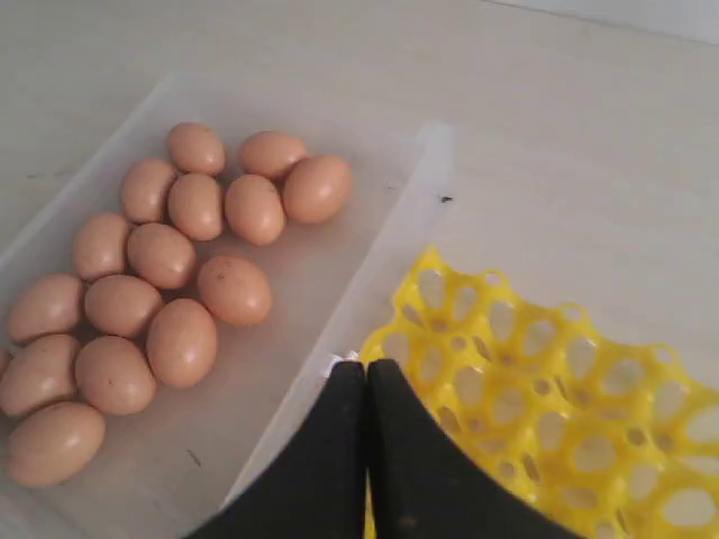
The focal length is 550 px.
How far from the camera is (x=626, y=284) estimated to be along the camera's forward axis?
0.373 meters

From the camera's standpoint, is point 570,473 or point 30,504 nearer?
point 570,473

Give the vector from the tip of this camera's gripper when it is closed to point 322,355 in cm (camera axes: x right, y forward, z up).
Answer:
(-2.1, 19.3, -2.7)

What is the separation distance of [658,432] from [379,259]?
18.7 cm

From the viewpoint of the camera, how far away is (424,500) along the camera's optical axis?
0.224ft

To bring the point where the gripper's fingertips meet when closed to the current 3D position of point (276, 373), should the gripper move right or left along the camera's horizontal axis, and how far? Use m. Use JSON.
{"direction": "left", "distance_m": 0.056}

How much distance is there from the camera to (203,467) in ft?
1.141

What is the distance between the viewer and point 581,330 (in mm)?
340

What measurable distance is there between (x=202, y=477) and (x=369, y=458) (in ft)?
0.912

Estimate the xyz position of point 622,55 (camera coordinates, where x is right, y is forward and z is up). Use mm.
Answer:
(226, 476, 164)

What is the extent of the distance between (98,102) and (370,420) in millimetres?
531

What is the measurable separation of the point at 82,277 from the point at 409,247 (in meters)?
0.231

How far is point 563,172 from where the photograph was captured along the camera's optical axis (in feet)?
1.394

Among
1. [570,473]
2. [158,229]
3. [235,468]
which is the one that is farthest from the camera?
[158,229]

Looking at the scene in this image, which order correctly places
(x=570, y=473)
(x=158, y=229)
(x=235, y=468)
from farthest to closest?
(x=158, y=229) > (x=235, y=468) > (x=570, y=473)

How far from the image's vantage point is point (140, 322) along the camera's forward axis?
36.3 centimetres

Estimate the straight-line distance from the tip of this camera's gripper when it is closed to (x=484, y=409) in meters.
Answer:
0.231

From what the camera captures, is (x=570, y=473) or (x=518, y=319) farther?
(x=518, y=319)

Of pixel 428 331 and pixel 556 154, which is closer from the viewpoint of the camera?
pixel 428 331

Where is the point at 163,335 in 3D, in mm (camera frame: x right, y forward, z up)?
(-120, 344, -54)

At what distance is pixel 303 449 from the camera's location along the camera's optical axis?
82mm

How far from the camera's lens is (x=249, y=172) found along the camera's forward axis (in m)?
0.423

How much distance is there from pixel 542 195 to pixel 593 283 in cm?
7.8

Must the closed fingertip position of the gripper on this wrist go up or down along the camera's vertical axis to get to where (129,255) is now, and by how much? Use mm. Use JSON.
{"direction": "up", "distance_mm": 29}

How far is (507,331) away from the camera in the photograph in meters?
0.355

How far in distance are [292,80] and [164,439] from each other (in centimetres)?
32.8

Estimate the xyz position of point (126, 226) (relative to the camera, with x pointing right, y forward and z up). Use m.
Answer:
(-0.169, 0.408, 0.016)
